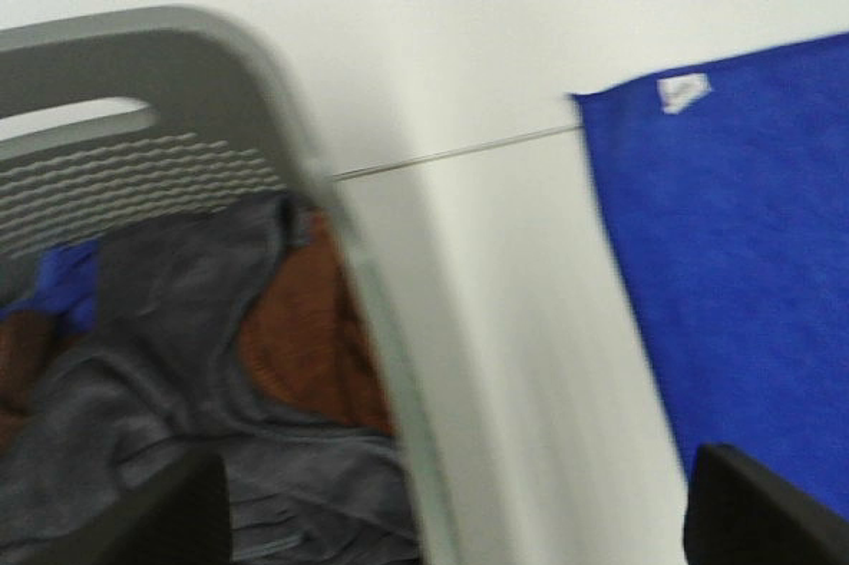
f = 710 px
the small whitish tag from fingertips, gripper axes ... Right by 146 mm, then up by 45 mm, then forward by 360 mm.
